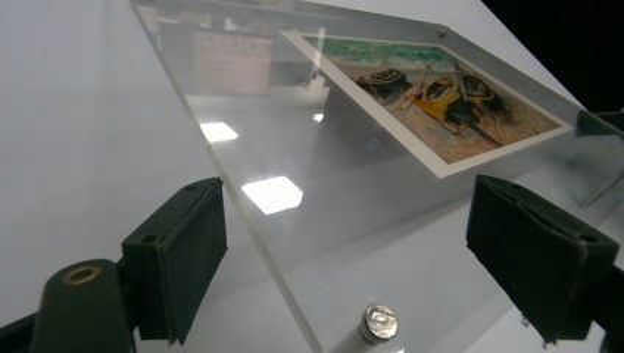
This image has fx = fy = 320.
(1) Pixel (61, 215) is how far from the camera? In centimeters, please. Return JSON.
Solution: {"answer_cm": 11.3}
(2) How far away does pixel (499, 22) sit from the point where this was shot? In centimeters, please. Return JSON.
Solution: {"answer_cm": 53.7}
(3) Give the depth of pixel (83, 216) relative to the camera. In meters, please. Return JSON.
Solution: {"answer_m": 0.116}
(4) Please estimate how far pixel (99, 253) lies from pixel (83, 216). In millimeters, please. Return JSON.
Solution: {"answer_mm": 16}
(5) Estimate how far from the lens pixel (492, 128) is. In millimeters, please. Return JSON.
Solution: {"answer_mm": 186}
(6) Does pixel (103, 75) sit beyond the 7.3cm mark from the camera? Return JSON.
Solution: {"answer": true}
